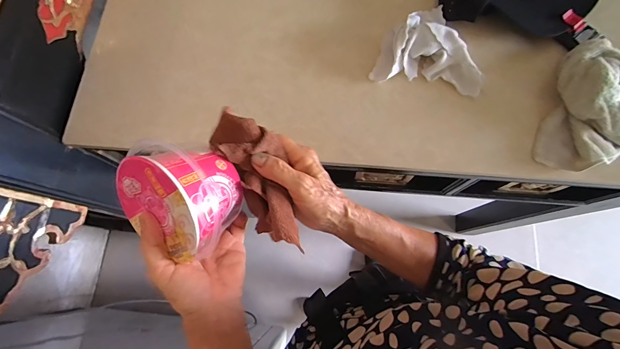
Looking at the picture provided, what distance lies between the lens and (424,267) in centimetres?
35.3

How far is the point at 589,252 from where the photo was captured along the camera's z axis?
4.251ft

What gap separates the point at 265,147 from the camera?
0.301m

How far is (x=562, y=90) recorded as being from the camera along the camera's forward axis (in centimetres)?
42.1

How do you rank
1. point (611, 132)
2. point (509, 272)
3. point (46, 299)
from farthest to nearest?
point (46, 299), point (611, 132), point (509, 272)

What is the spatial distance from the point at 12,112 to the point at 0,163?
0.064m

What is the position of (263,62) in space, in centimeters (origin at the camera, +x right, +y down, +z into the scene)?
(-7.0, -17.2, 48.9)

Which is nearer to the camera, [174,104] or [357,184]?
[174,104]

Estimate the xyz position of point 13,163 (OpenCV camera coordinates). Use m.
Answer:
(-0.377, -0.014, 0.414)

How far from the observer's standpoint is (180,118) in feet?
1.553

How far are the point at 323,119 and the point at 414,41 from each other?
0.171 metres

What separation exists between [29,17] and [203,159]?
1.169 ft

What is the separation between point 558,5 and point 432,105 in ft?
0.828

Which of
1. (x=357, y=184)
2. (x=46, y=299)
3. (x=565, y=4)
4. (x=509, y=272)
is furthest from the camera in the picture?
(x=46, y=299)

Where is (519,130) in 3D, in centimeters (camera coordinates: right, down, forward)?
(29.3, -6.2, 43.5)

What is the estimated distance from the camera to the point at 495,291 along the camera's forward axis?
0.295 m

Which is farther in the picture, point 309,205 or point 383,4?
point 383,4

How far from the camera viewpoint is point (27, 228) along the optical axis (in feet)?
1.471

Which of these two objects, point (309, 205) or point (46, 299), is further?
point (46, 299)

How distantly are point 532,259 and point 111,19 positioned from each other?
1.738 meters

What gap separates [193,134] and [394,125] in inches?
11.43

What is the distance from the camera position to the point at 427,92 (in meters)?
0.461

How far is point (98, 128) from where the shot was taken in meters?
0.477
